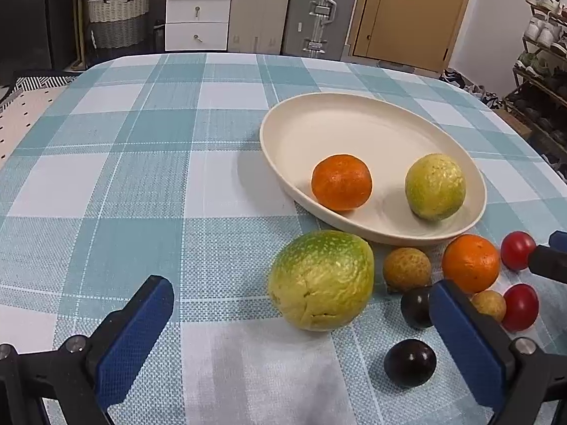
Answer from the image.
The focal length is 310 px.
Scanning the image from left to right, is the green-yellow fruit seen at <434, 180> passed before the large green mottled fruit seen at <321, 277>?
No

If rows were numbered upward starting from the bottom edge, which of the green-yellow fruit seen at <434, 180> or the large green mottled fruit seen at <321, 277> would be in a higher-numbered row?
The green-yellow fruit

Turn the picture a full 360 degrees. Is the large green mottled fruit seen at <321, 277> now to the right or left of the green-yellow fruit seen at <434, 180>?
Left

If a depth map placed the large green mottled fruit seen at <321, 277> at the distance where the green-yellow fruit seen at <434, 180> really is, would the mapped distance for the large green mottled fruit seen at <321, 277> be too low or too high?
Too high

